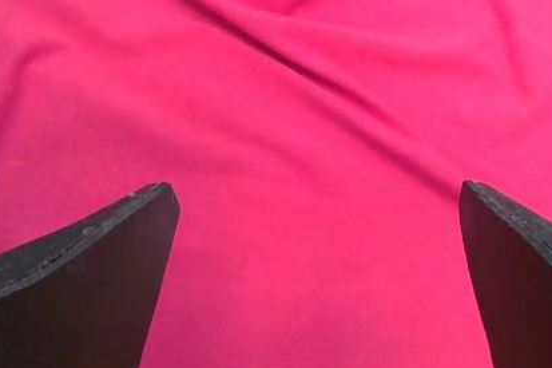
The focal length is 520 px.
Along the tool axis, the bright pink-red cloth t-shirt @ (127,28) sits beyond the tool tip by 14.4 cm.
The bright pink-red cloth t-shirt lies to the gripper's left.
